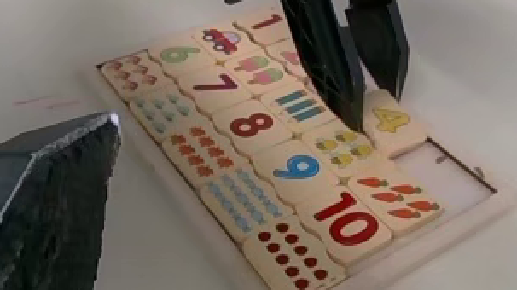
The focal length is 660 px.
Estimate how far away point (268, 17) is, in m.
0.398
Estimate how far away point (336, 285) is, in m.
0.251
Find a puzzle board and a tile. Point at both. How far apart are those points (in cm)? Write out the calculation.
Puzzle board: at (316, 214), depth ≈ 27.7 cm
Tile: at (287, 256), depth ≈ 26.0 cm
Offset in the image plane ≈ 1.8 cm
Depth offset = 27.7 - 26.0 = 1.7 cm
Straight-line distance = √(offset in the image plane² + depth offset²) = √(1.8² + 1.7²) = 2.5 cm
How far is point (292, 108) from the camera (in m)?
0.331
